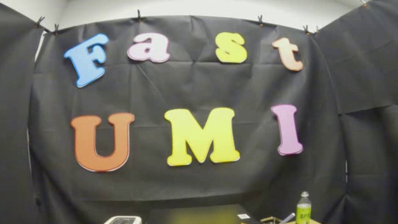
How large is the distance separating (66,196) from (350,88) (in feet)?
5.515

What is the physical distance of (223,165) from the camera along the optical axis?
933 millimetres

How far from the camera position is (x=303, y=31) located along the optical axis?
127.5cm

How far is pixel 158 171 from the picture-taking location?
88.1 cm

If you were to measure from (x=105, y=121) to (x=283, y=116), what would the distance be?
2.947 feet

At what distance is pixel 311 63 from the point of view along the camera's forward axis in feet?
3.827

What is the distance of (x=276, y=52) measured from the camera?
3.856ft

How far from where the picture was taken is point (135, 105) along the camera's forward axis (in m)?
0.973

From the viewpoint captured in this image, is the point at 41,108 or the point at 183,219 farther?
the point at 41,108

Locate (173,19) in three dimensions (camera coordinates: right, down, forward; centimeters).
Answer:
(-13.8, -66.4, 114.4)

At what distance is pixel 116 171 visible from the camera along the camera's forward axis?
2.779 ft

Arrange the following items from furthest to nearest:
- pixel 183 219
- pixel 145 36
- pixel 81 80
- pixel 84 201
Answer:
1. pixel 145 36
2. pixel 81 80
3. pixel 84 201
4. pixel 183 219

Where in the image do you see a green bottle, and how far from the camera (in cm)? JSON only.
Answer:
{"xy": [302, 213], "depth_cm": 63.1}

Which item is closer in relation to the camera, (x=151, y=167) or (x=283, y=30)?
(x=151, y=167)

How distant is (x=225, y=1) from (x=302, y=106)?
958mm

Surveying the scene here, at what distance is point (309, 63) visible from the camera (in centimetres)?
116.3

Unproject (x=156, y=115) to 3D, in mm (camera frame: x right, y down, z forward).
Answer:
(-198, 17, 980)

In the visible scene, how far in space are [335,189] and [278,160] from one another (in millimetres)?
465
